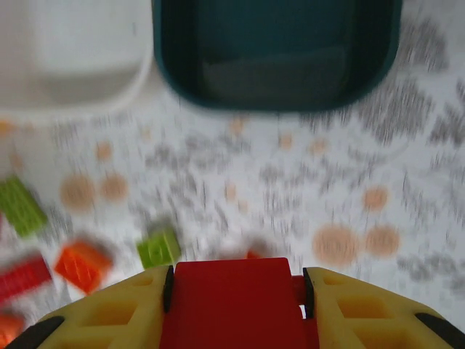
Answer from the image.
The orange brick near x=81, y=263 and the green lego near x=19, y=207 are 0.093m apart.
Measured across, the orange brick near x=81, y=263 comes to 0.047m.
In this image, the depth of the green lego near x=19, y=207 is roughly 0.291m.
